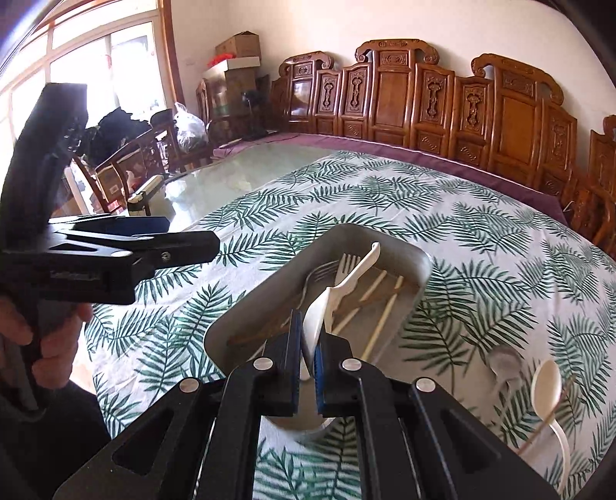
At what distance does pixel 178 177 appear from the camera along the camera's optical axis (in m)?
0.727

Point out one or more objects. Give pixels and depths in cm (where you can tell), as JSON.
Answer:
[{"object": "metal spoon", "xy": [503, 364]}, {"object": "metal fork", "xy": [316, 275], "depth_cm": 26.4}, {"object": "cream spoon", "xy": [547, 385]}, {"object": "thin stick", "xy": [530, 439]}, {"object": "white plastic spoon", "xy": [349, 279]}]

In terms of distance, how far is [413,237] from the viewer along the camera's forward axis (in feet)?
1.067

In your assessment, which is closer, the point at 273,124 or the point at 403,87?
the point at 403,87

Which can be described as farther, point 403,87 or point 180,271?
point 403,87

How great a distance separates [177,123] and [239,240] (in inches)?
71.99

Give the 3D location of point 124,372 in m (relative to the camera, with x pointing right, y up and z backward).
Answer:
(-0.212, -0.132, -0.192)

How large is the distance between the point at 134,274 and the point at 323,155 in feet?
2.232

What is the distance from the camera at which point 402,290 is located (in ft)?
0.817

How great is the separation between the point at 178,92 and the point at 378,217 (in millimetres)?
2159

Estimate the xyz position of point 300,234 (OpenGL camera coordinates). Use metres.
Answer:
(-0.009, 0.038, -0.360)

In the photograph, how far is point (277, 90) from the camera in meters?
1.544

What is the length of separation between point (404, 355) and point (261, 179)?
20.32 inches

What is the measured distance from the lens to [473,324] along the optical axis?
0.669 feet

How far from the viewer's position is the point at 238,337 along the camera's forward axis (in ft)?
0.666

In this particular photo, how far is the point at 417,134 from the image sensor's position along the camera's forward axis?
102.6 centimetres

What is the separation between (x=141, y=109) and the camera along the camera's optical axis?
82.09 inches

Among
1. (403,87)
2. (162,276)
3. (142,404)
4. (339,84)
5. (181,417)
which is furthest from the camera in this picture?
(339,84)
